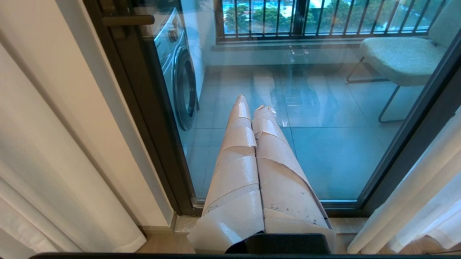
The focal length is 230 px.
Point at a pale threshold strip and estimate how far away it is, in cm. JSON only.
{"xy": [182, 223], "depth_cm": 122.3}
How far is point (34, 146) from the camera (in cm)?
63.2
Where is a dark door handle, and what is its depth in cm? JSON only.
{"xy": [128, 20], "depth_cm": 51.9}
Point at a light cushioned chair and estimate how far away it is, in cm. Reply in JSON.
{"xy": [399, 57], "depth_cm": 64.8}
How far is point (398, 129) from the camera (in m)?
0.832
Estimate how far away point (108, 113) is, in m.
0.666
